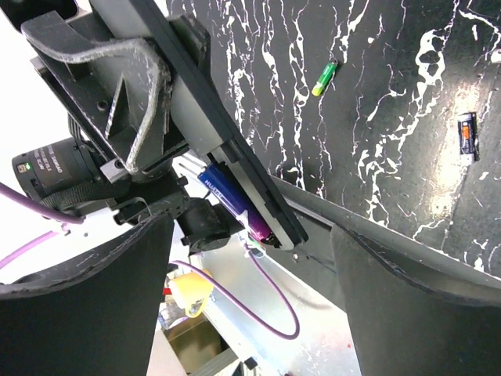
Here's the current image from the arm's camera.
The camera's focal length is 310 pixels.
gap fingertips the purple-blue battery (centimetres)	2.1
